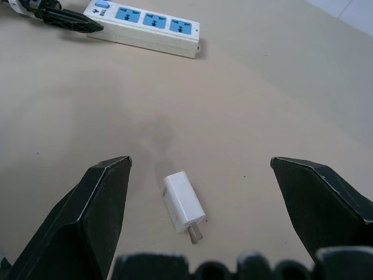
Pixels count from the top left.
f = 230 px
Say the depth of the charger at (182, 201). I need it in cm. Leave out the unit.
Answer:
21.0
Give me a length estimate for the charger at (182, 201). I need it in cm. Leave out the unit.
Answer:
6.7
